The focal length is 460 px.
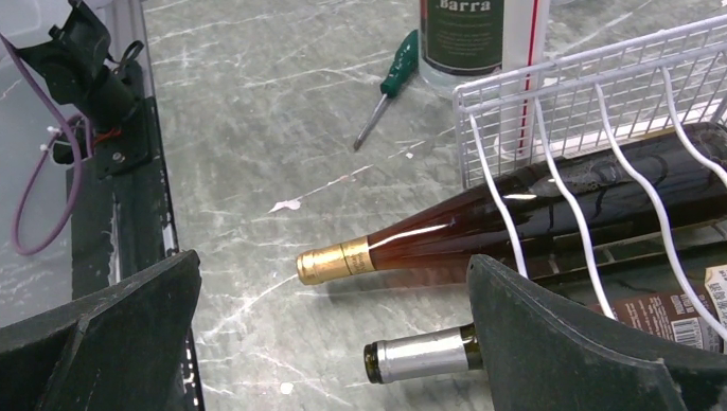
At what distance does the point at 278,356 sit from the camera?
1.272 feet

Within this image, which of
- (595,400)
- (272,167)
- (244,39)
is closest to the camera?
(595,400)

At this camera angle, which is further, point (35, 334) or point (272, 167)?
point (272, 167)

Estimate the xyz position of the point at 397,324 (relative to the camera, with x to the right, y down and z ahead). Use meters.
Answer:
(0.028, 0.098, 0.380)

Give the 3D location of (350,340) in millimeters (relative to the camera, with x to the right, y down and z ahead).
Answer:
(-11, 112, 382)

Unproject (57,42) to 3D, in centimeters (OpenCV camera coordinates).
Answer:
(-31.1, -16.6, 45.4)

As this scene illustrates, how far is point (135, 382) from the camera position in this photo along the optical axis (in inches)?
4.12

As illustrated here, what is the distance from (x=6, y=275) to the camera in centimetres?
50.0

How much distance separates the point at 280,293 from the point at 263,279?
24mm

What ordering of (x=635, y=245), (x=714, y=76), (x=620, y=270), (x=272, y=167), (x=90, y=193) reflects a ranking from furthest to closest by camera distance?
(x=90, y=193) > (x=272, y=167) > (x=714, y=76) > (x=635, y=245) > (x=620, y=270)

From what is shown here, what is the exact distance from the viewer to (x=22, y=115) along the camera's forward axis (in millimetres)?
650

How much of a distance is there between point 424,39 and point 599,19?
0.710 ft

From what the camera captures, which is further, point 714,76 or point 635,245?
point 714,76

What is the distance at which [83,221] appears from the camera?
51.3 centimetres

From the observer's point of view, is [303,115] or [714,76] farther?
[303,115]

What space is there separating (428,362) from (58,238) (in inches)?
17.53

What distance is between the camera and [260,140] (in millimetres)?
520

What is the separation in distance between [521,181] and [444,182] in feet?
0.353

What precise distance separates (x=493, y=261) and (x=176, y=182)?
0.461 metres

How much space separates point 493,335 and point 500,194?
0.231 m

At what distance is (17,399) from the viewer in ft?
0.222

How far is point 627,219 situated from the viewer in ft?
1.042

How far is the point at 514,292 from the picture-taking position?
10.8 cm
